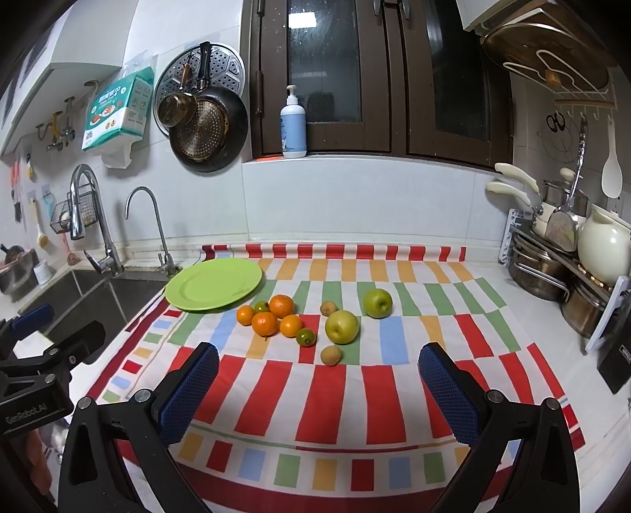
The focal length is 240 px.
camera to the point at (x=506, y=291) distance pls
Round it.
Answer: It's about 17 inches away.
In this picture, how far from the camera is the point at (x=314, y=238)? Round it.
Answer: Around 24 inches.
Looking at this photo, is the point at (x=387, y=241) farther from the camera than the point at (x=208, y=298)? Return a boolean.
Answer: true
Say the depth of the point at (x=317, y=186). Round it.
Answer: About 22 inches from the camera.
